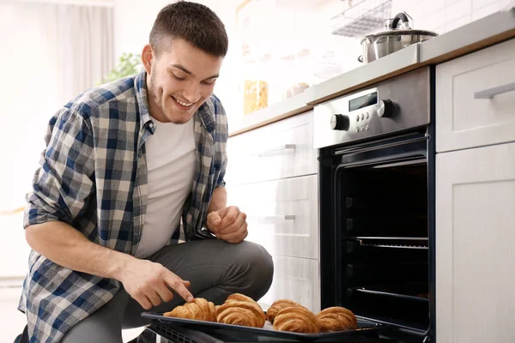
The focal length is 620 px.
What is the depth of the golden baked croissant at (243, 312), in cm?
135.7
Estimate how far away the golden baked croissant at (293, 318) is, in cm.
128.7
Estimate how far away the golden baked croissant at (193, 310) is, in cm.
136.7
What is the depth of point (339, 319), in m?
1.386
